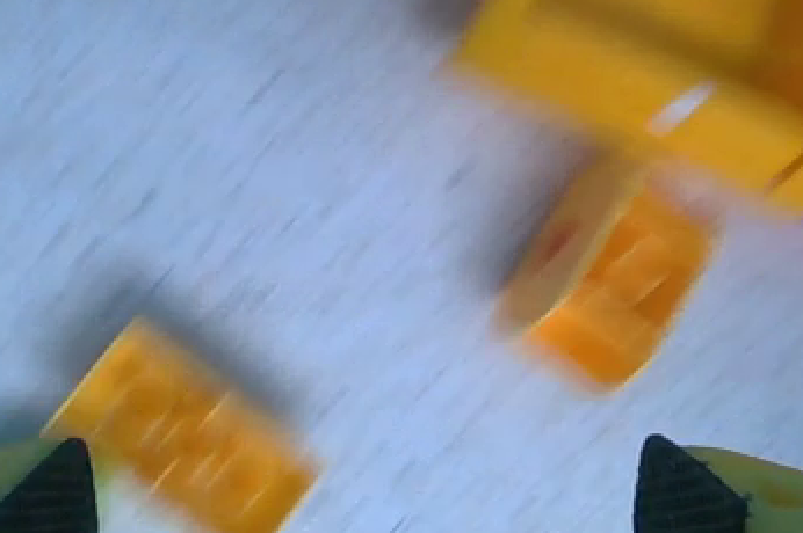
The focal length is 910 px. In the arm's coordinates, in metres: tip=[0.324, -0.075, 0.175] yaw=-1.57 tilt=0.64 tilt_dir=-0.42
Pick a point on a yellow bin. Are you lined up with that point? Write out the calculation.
Yellow bin: at (634, 59)
Spot straight below the gripper: (197, 342)
Gap right in the image ≈ 0.108 m
Gap up in the image ≈ 0.077 m
Image right, in the arm's axes = (cos(yaw), sin(yaw)) = (cos(-1.57), sin(-1.57)) = (0.001, -1.000)
Image up, in the arm's axes = (-sin(yaw), cos(yaw)) = (1.000, 0.001)
Move = gap right * image right + gap up * image up = 0.108 * (0.001, -1.000) + 0.077 * (1.000, 0.001) = (0.077, -0.108) m
Goal = tip + move = (0.324, -0.075) + (0.077, -0.108) = (0.401, -0.183) m
Length of the move = sqrt(0.077^2 + (-0.108)^2) = 0.133 m
Lined up (within 0.02 m)? 0.133 >= 0.02, so no
